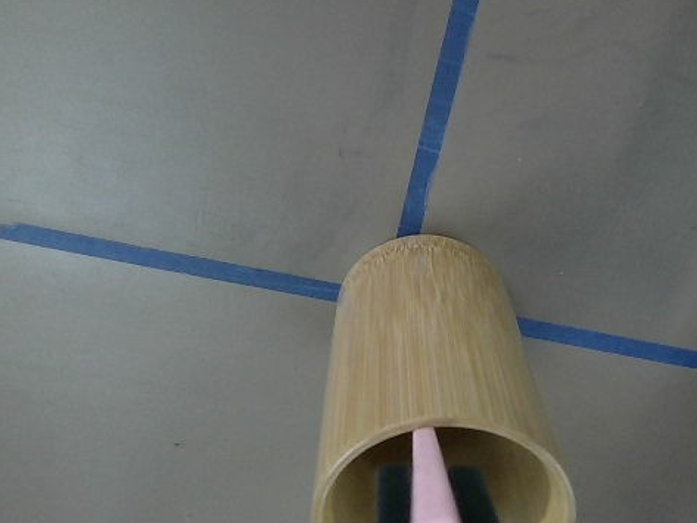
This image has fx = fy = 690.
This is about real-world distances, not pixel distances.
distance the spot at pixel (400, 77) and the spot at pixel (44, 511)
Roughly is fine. Approximately 31 cm
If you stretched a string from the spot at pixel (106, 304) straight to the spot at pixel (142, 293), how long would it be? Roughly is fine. Approximately 2 cm
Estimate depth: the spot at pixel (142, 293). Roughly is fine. Approximately 33 cm
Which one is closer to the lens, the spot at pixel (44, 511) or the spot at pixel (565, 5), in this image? The spot at pixel (565, 5)
